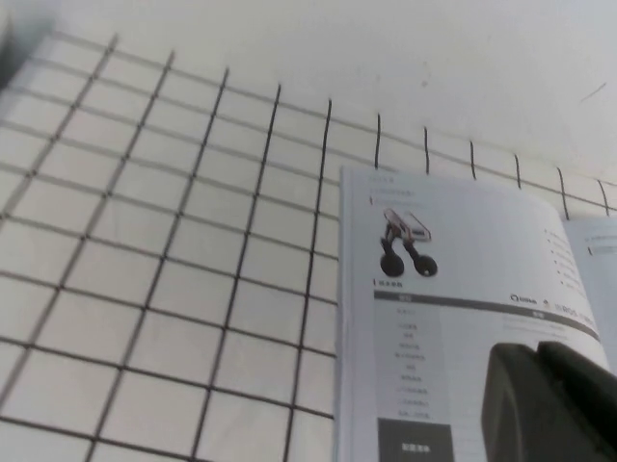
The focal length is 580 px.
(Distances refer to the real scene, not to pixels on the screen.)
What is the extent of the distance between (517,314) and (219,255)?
222 millimetres

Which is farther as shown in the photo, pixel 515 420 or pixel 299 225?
pixel 299 225

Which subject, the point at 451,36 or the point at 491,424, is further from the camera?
the point at 451,36

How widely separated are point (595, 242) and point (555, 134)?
0.385ft

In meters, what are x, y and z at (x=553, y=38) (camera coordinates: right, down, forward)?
(0.215, -0.174, 0.509)

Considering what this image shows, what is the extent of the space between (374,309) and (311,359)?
0.063m

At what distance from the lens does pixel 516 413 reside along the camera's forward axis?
0.088 m

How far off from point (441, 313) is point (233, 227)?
6.42 inches

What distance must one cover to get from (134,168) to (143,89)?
0.318 feet

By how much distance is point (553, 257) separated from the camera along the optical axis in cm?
49.8

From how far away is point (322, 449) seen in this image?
34.3cm

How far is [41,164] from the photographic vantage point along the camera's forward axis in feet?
1.351

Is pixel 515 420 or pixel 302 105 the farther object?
pixel 302 105

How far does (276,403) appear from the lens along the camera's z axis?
351mm

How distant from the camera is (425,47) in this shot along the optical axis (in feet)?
1.709

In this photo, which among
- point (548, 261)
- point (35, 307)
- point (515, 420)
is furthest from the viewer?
point (548, 261)

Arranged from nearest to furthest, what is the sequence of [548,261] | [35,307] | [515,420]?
[515,420], [35,307], [548,261]

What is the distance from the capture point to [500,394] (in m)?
0.101

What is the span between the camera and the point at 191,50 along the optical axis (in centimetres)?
53.3

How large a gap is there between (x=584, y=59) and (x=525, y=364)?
0.506 metres

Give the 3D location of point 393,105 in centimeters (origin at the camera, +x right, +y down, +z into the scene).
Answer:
(8.6, -13.0, 56.8)

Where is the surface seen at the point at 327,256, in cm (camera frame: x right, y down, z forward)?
(1.7, 1.4, 44.0)

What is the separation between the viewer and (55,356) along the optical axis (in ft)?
1.071
